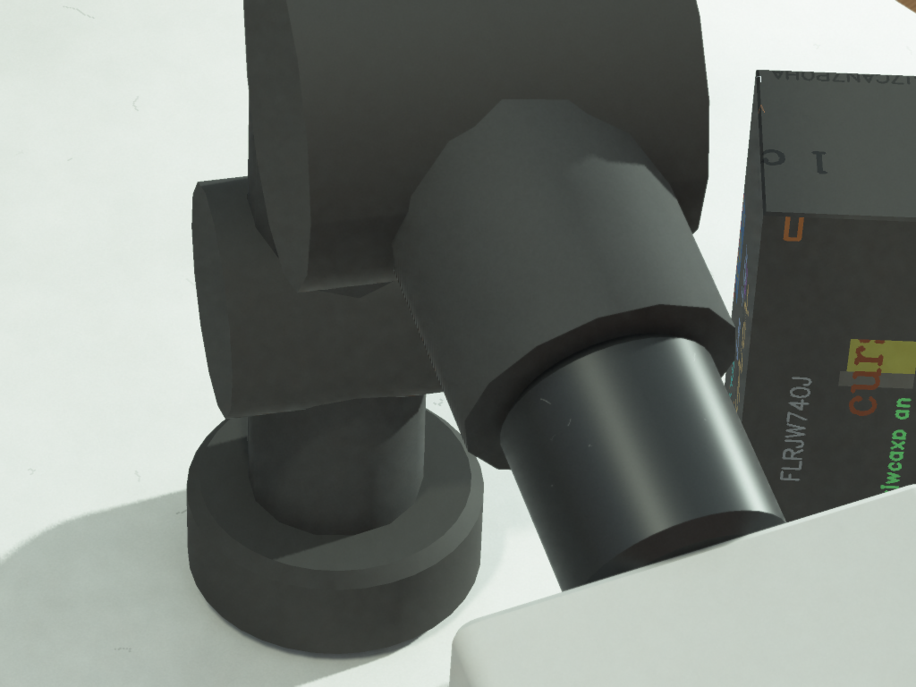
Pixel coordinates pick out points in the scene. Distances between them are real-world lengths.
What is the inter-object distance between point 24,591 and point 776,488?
25.0 centimetres

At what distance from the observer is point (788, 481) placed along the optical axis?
1093 mm

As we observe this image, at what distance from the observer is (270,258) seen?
1.110 meters

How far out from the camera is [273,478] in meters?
1.171

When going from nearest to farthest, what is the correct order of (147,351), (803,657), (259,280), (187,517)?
(803,657)
(259,280)
(187,517)
(147,351)

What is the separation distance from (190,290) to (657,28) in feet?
2.008

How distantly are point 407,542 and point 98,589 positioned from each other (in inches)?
3.99

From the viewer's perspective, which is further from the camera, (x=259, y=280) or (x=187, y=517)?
(x=187, y=517)

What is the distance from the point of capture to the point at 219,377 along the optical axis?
1.143 metres

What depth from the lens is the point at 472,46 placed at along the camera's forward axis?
71.0 cm

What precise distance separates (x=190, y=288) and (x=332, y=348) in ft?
0.677

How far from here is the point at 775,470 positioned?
109.0cm

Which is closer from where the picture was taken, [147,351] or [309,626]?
[309,626]

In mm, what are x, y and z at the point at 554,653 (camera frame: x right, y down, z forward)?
(16, 53, 666)

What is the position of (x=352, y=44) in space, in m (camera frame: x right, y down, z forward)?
(-0.019, -0.054, 0.707)

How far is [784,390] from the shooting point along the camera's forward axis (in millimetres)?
1071

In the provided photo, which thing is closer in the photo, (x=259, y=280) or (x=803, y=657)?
(x=803, y=657)

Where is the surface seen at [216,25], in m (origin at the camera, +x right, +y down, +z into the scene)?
(-0.088, -0.116, 1.427)

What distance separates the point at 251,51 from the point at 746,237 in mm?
351

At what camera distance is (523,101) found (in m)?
0.712

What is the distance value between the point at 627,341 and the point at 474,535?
50.2cm

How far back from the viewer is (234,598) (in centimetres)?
118.2

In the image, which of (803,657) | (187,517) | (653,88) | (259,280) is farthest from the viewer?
(187,517)
